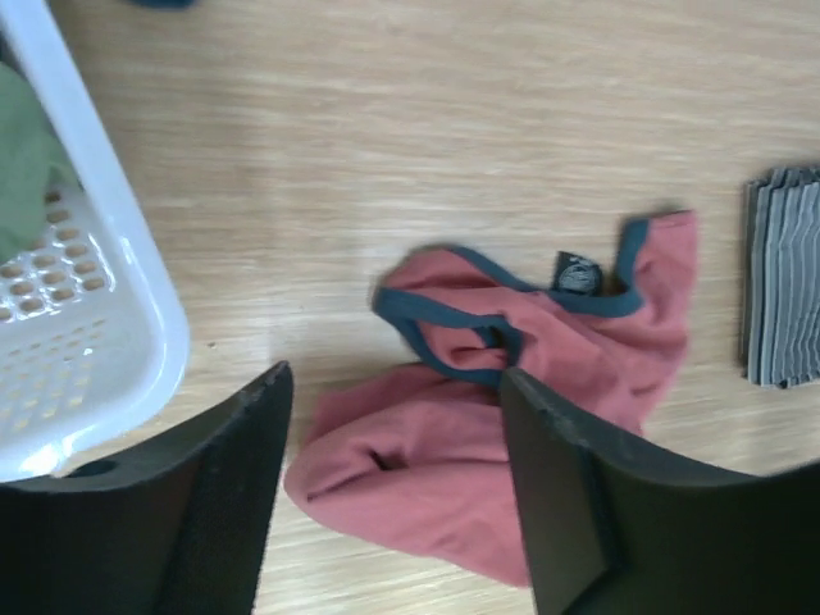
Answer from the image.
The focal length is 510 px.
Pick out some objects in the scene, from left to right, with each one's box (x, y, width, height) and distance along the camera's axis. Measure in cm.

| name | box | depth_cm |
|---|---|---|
| white plastic basket | [0, 0, 190, 480] | 27.9 |
| green cloth | [0, 63, 76, 201] | 24.1 |
| pink shirt | [284, 213, 413, 373] | 27.0 |
| folded gray striped cloth | [741, 167, 79, 221] | 41.6 |

